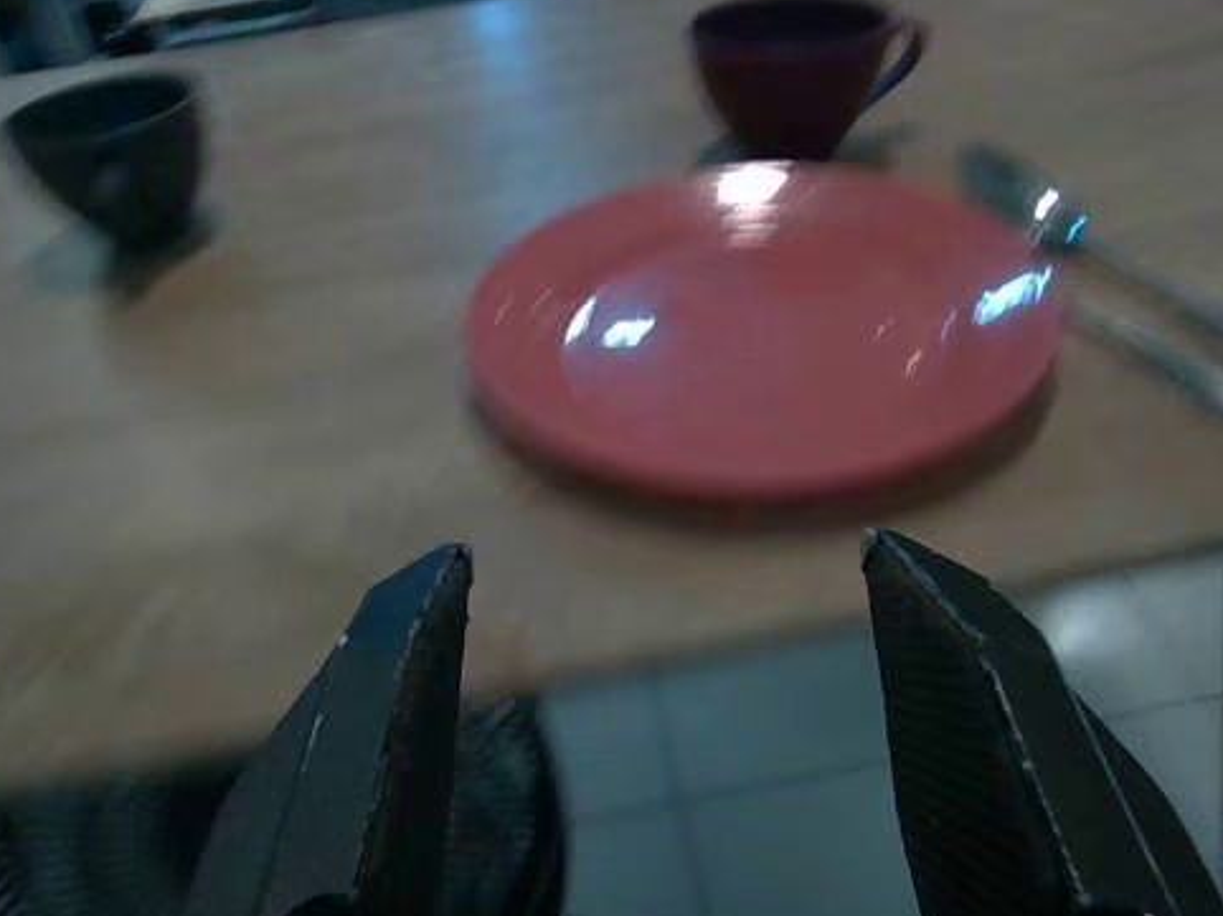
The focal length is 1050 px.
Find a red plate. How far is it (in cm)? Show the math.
Location: (742, 331)
Endpoints: (468, 331), (1059, 331)
Size in pixels = 1059 − 468 = 591 px
Physical size ≈ 19.8 cm
Distance = focal length × physical size / size in pixels = 1050 × 19.8 / 591 = 35.2 cm
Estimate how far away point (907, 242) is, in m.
0.395
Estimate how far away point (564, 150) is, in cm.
53.9
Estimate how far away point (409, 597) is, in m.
0.094
